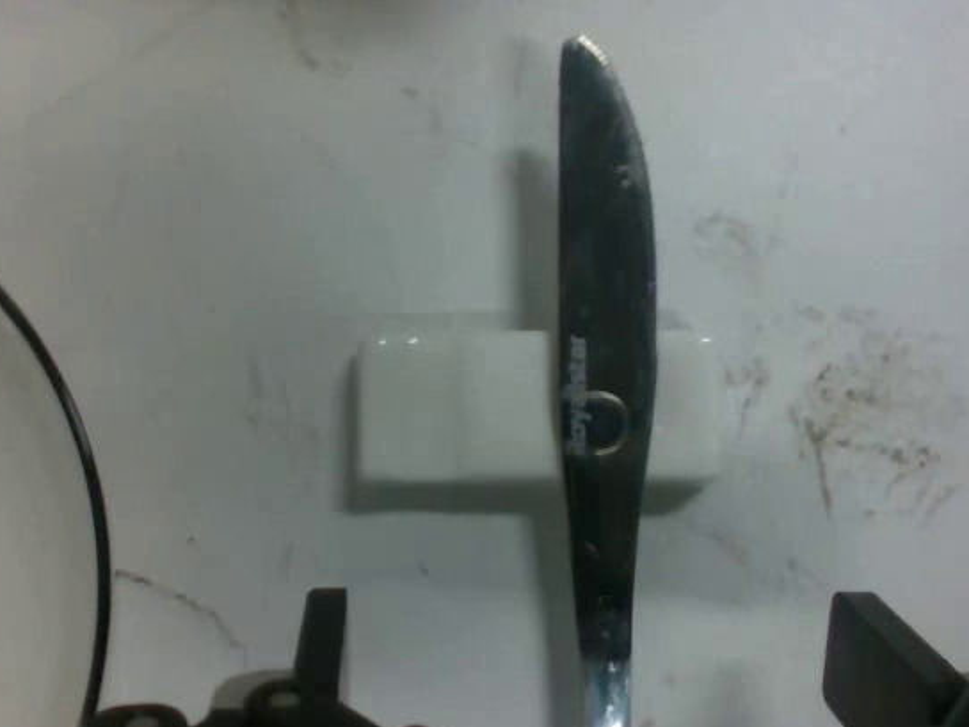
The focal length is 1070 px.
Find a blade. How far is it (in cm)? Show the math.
Position in the image: (607, 267)
Edge pixels: (559, 413), (651, 413)
Apparent span = 651 − 559 = 92 px
Actual span ≈ 1.7 cm
Depth = focal length × actual span / apparent span = 1070 × 1.7 / 92 = 19.8 cm
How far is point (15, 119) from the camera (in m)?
0.234
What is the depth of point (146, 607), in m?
0.223
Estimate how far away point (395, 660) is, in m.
0.220
